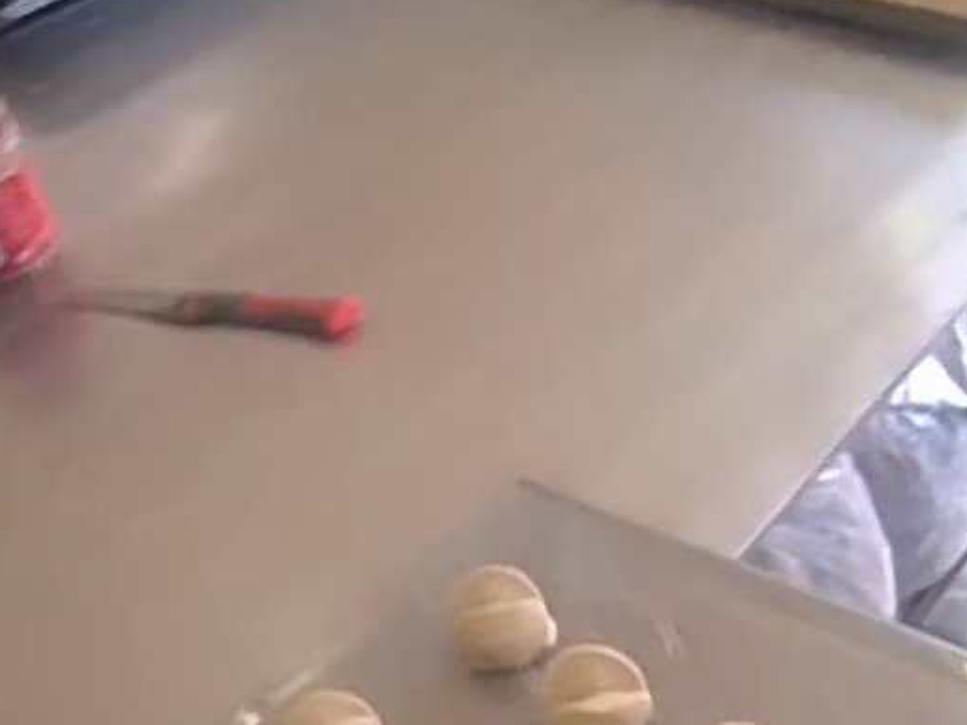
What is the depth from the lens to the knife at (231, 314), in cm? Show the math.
Edges: (65, 304), (361, 321)
Physical size across the line of sight: about 17.9 cm
Apparent size = sqrt((361 - 65)^2 + (321 - 304)^2) = 296 px
Focal length: about 1470 px
Distance = focal length * physical size / apparent size = 1470 * 17.9 / 296 = 88.9 cm
